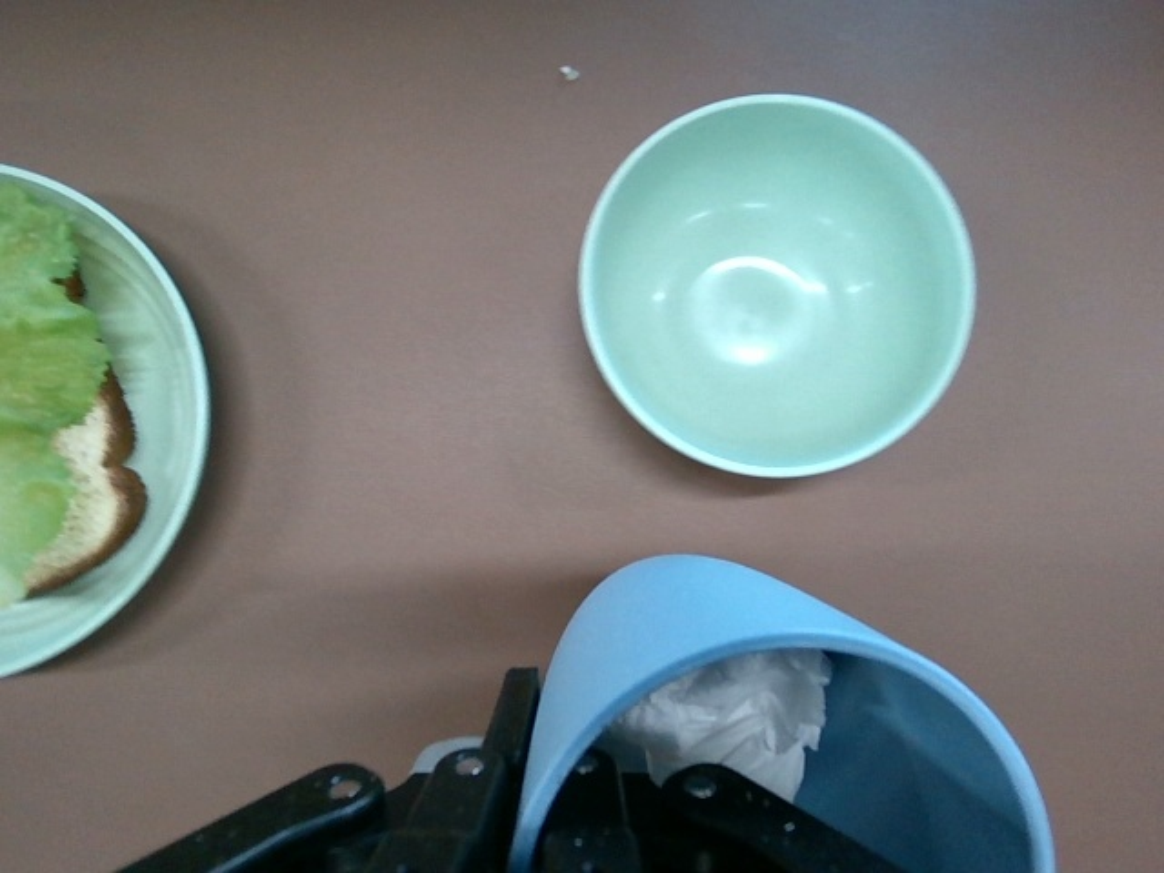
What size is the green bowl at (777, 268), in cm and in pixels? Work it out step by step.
Physical span ≈ 13.5 cm
Opposite edges: (581, 285), (973, 285)
Apparent span = 973 - 581 = 392 px
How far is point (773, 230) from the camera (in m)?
0.28
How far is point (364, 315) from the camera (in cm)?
29.3
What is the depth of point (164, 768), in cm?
27.9
